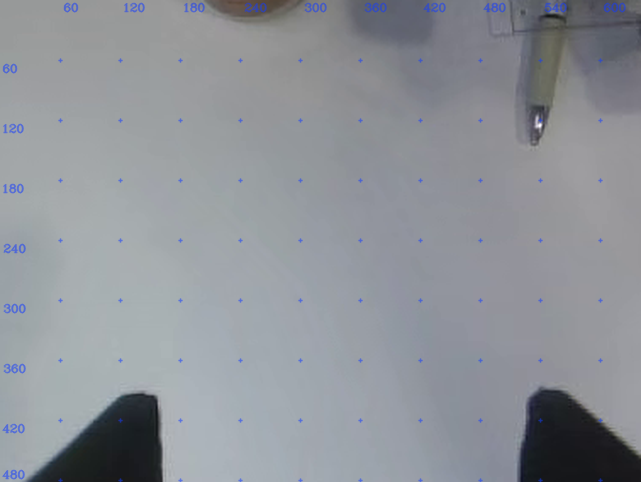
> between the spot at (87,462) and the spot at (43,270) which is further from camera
The spot at (43,270)
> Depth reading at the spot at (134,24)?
0.364 metres
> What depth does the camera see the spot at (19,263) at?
0.355 metres
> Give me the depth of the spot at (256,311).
0.354 metres
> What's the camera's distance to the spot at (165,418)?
0.351 metres
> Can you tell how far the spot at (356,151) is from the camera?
0.360 metres
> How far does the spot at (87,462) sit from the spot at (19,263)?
0.278 metres
